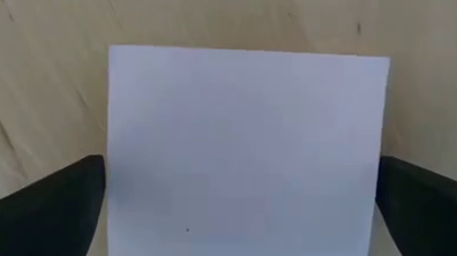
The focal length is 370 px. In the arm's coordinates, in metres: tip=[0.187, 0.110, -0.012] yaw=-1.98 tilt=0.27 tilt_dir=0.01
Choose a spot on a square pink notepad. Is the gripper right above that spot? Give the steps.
Square pink notepad: at (246, 177)
Going straight down, the gripper lands at: (243, 175)
Error right in the image ~ 0.001 m
Error up in the image ~ 0.000 m
Image right, in the arm's axes = (cos(yaw), sin(yaw)) = (cos(-1.98), sin(-1.98)) = (-0.398, -0.917)
Image up, in the arm's axes = (-sin(yaw), cos(yaw)) = (0.917, -0.398)
Move = error right * image right + error up * image up = 0.001 * (-0.398, -0.917) + 0.000 * (0.917, -0.398) = (0.000, -0.001) m
Goal = tip + move = (0.187, 0.110) + (0.000, -0.001) = (0.187, 0.109) m
Distance to move = sqrt(0.000**2 + (-0.001)**2) = 0.001 m
Lined up (within 0.02 m)? 0.001 < 0.02, so yes
